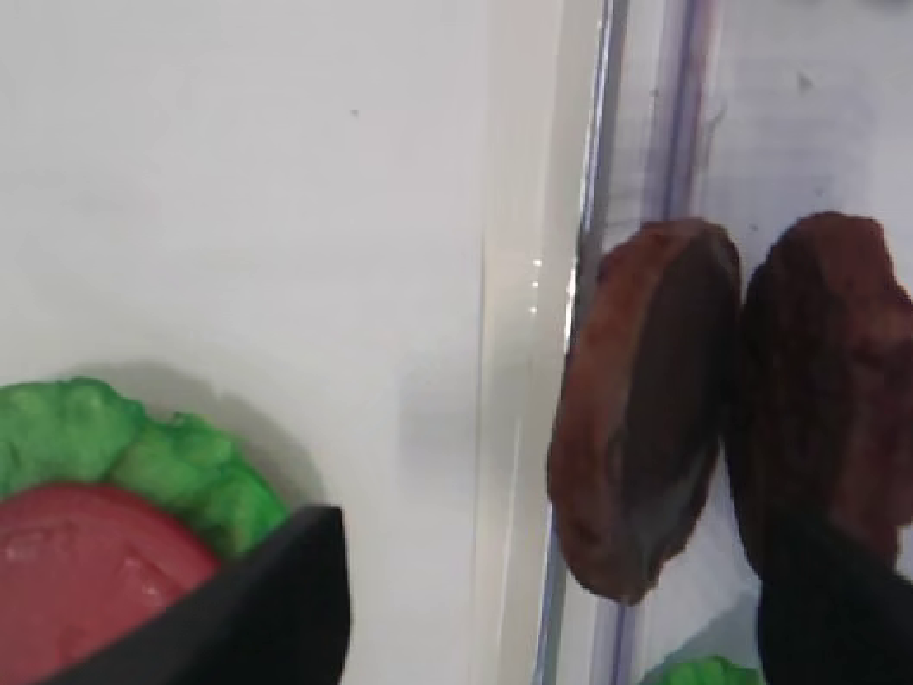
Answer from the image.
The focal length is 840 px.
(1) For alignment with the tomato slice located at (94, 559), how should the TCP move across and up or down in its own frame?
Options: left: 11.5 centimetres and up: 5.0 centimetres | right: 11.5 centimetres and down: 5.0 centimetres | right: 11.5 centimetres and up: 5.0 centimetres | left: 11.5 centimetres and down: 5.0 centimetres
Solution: left: 11.5 centimetres and down: 5.0 centimetres
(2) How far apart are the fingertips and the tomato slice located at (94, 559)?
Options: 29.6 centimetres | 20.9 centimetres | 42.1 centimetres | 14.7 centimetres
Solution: 14.7 centimetres
